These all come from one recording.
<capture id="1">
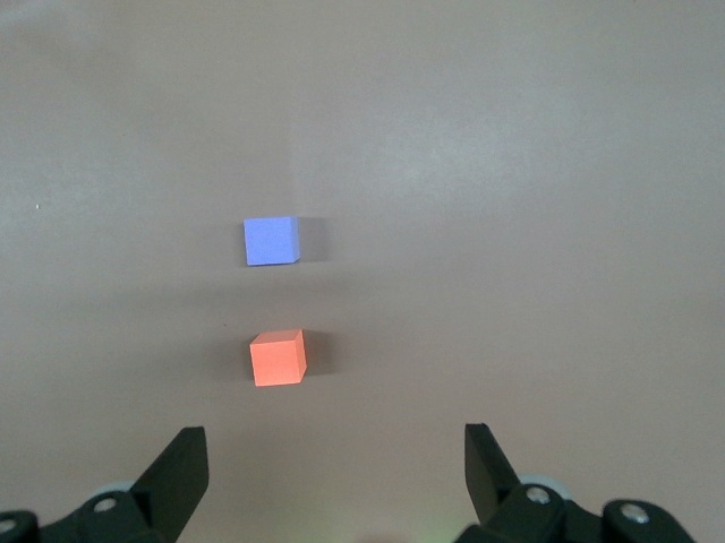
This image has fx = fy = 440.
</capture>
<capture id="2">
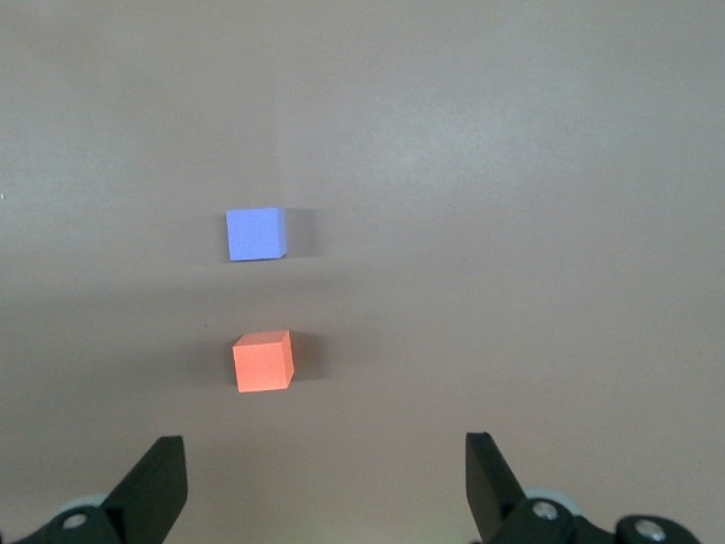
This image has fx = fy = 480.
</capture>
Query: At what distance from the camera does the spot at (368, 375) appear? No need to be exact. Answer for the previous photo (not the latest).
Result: The camera is 0.66 m from the spot at (368, 375).
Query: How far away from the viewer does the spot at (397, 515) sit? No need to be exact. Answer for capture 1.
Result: Close to 0.69 m.
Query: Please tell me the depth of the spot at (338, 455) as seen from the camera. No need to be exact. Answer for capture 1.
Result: Looks like 0.68 m.
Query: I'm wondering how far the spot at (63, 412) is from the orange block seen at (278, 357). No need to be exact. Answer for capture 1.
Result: Around 0.38 m.
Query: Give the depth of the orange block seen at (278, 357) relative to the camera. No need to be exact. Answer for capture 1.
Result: That's 0.60 m.
